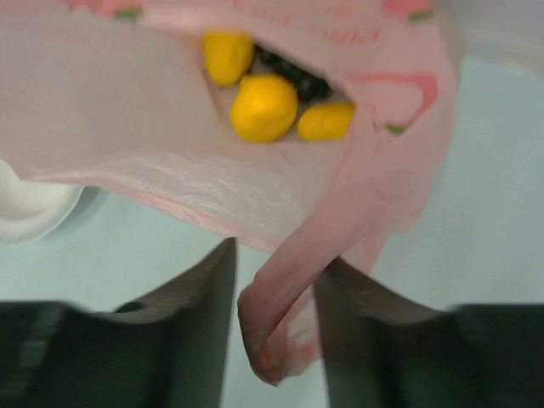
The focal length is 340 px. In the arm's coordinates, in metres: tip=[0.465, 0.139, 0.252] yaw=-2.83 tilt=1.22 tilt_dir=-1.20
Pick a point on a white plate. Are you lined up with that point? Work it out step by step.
White plate: at (32, 207)
Spot straight below the gripper: (309, 283)
Gap right in the image ~ -0.367 m
Gap up in the image ~ 0.103 m
Image right, in the arm's axes = (cos(yaw), sin(yaw)) = (cos(-2.83), sin(-2.83)) = (-0.952, -0.307)
Image up, in the arm's axes = (-sin(yaw), cos(yaw)) = (0.307, -0.952)
Move = gap right * image right + gap up * image up = -0.367 * (-0.952, -0.307) + 0.103 * (0.307, -0.952) = (0.381, 0.015) m
Target = tip + move = (0.465, 0.139) + (0.381, 0.015) = (0.846, 0.154) m
Distance to move = sqrt(0.381**2 + 0.015**2) = 0.381 m
Lined up (within 0.02 m)? 0.381 >= 0.02, so no
